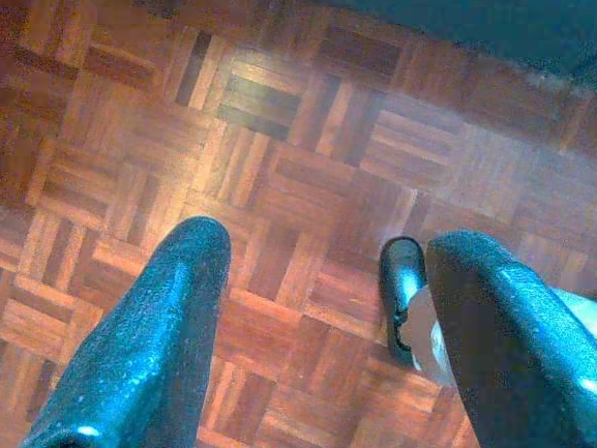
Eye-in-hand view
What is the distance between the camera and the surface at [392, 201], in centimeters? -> Approximately 67.8 cm.
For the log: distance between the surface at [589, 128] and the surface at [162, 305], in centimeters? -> Approximately 77.6 cm.
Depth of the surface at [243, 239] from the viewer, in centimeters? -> Approximately 69.9 cm.
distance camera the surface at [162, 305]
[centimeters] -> Approximately 6.4 cm.
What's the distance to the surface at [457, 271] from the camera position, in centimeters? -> Approximately 8.9 cm.
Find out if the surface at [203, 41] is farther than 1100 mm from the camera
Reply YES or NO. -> NO.
